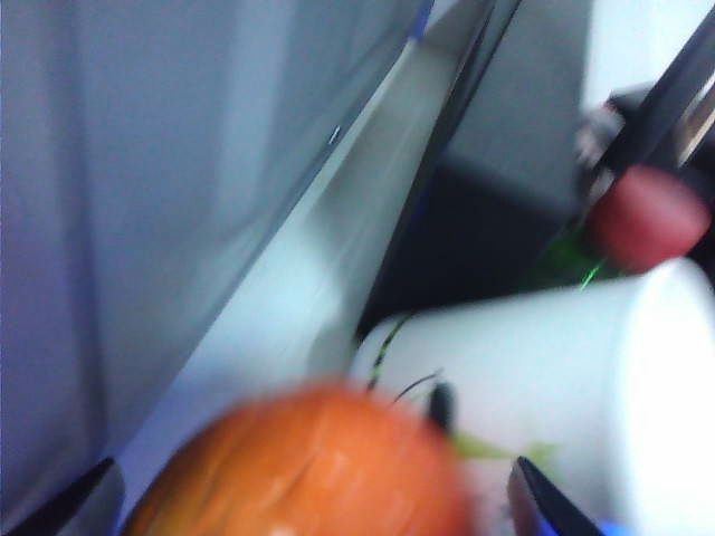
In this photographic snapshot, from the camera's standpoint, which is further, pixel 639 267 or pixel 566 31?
pixel 566 31

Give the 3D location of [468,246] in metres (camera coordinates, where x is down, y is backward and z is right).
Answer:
(-0.006, -0.156, 0.032)

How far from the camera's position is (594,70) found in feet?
1.346

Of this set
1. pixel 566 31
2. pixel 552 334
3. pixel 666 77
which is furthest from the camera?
pixel 566 31

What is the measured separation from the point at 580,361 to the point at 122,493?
95 millimetres

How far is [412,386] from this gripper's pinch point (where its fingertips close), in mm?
41

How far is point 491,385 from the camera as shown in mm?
115

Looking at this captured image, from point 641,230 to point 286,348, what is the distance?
4.92 inches

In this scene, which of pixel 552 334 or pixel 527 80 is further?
pixel 527 80

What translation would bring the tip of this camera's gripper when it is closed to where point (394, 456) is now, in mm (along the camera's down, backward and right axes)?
(-1, -1, 15)

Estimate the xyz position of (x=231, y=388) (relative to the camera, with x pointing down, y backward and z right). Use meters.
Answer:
(0.042, -0.175, -0.045)

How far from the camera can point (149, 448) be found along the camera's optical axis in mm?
154

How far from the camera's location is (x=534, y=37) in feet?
0.731

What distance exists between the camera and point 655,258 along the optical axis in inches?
5.78

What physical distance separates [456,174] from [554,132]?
1.81 inches

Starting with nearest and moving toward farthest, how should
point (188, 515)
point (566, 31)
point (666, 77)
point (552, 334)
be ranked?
1. point (188, 515)
2. point (552, 334)
3. point (666, 77)
4. point (566, 31)

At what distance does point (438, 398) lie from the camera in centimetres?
12.3

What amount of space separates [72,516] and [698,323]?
0.444ft

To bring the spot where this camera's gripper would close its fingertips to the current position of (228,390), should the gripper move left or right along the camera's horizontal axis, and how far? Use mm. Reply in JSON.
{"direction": "left", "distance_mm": 37}

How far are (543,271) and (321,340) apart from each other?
0.288 ft

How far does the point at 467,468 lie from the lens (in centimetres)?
11.0

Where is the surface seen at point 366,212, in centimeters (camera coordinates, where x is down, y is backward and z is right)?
(-2.7, -25.8, 0.2)

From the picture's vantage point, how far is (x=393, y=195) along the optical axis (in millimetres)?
276

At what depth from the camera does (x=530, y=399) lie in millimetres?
108

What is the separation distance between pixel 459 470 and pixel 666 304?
0.192 ft

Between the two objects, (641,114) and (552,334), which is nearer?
(552,334)
